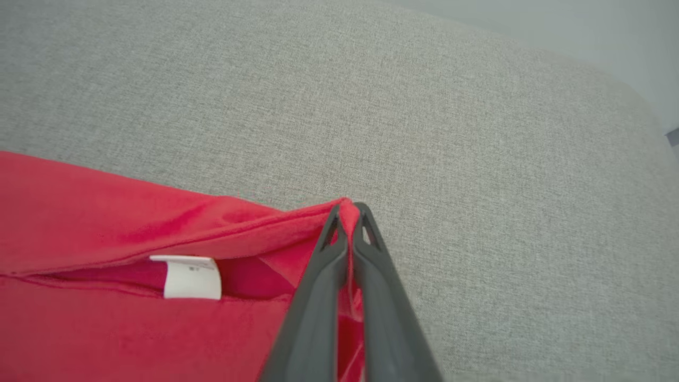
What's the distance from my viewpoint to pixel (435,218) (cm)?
17.3 centimeters
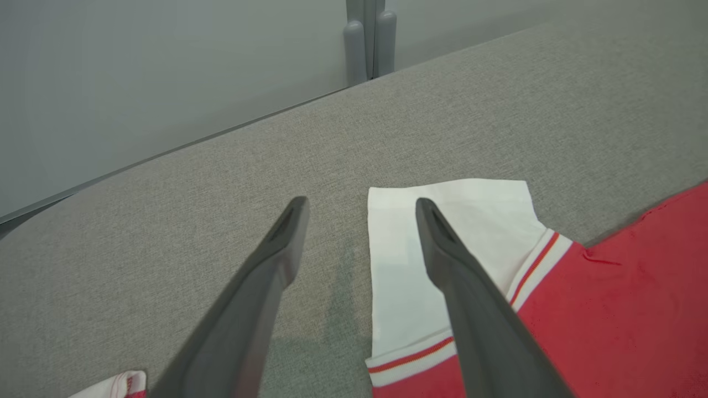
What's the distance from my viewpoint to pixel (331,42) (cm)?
50.7 centimeters
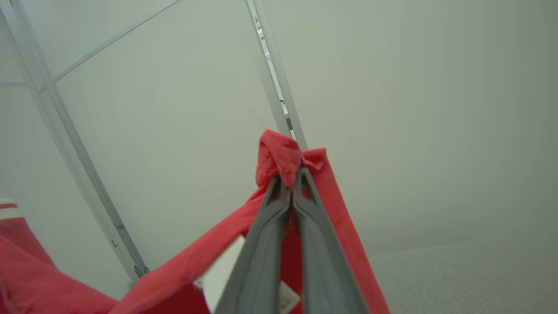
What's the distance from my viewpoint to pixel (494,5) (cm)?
56.2 centimeters
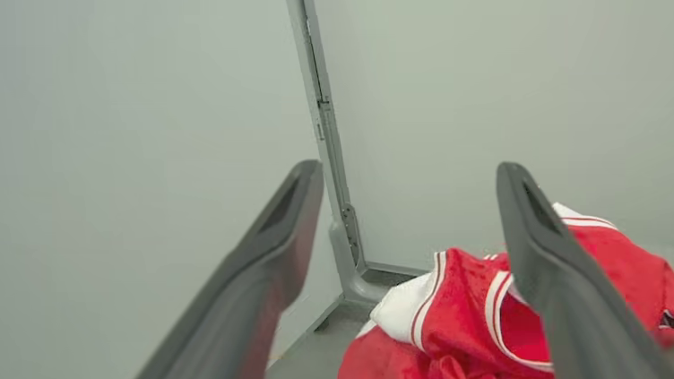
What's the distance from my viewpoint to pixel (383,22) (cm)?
84.0 centimeters
